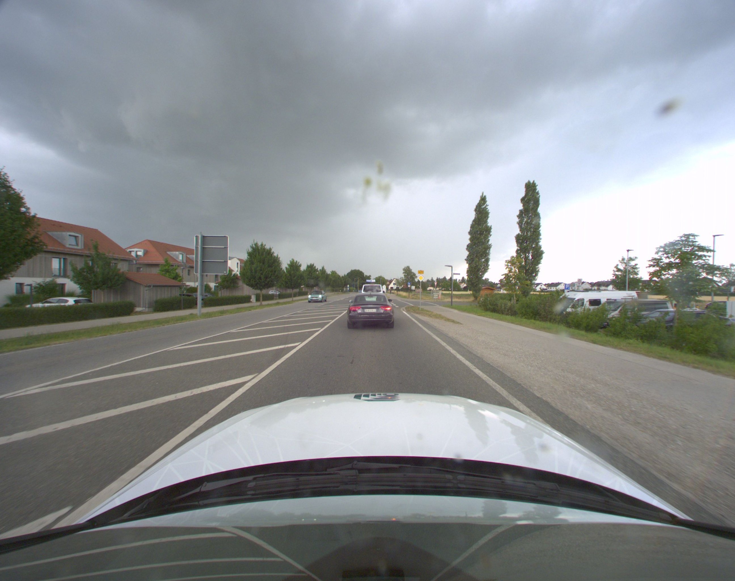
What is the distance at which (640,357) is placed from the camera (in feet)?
23.1

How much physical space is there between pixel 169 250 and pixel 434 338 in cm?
5864

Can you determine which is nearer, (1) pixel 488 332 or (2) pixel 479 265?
(1) pixel 488 332

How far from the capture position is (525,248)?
1516 inches

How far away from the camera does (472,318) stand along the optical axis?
16.6m

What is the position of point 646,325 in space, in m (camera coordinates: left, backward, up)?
(-11.31, -11.38, -1.50)

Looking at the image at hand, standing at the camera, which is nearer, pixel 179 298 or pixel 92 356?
pixel 92 356

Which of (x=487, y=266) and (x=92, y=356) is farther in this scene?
(x=487, y=266)

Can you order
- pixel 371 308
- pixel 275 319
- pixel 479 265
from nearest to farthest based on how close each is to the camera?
pixel 371 308 → pixel 275 319 → pixel 479 265

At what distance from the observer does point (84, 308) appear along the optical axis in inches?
728

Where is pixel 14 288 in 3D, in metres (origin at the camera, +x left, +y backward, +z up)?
(35.00, -26.85, 0.01)

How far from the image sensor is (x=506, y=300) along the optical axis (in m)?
24.0

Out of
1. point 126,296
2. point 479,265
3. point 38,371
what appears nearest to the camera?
point 38,371

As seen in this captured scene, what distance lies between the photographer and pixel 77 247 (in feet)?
107

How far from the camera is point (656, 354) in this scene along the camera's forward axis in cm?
708

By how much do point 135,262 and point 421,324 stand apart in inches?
2079

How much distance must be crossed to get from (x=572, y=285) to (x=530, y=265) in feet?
34.2

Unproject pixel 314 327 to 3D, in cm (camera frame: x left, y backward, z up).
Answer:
(241, -1132, -156)

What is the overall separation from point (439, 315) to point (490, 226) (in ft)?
87.5

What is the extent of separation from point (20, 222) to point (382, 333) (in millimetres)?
13162

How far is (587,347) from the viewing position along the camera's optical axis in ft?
27.0

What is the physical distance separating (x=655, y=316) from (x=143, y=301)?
3575 centimetres

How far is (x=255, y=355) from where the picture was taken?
6.53 m
